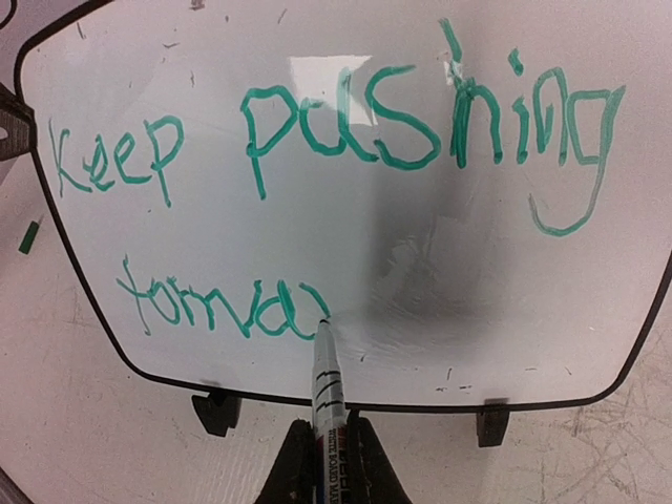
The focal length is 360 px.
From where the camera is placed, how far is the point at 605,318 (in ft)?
0.406

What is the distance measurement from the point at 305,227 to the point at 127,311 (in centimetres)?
12.0

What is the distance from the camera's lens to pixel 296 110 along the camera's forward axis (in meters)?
0.109

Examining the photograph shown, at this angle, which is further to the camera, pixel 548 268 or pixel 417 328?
pixel 417 328

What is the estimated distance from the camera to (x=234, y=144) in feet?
0.391

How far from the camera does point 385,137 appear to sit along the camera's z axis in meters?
0.109

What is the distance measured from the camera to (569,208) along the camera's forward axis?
0.348 ft

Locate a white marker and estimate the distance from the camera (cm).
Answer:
(326, 383), 10.7 cm

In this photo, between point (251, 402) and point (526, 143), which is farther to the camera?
point (251, 402)

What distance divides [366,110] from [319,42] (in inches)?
1.02

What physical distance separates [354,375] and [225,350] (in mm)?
66

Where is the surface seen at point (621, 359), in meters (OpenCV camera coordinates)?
(0.144, 0.052, 0.132)

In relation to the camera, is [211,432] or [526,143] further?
[211,432]

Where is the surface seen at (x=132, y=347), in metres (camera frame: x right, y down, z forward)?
(-0.119, 0.057, 0.194)

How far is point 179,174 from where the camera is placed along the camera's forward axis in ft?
0.425

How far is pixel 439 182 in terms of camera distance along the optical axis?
11.2 centimetres

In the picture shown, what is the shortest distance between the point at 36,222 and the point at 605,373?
54.4 cm

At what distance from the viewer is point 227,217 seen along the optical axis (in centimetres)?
13.5
